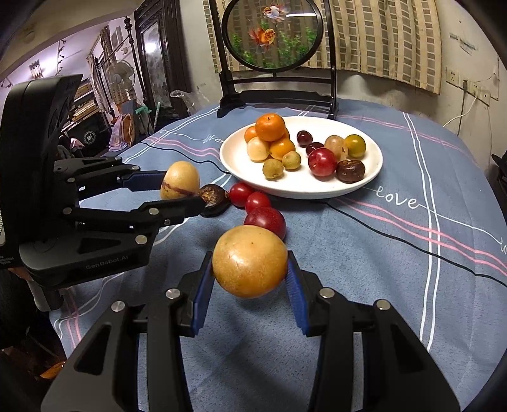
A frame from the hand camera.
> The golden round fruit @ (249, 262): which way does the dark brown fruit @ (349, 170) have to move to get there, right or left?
left
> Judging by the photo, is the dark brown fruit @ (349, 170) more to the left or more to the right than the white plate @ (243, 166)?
right
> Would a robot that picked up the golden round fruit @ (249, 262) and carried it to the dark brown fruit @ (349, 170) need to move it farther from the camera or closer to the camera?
farther
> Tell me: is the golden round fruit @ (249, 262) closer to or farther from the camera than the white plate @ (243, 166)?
closer
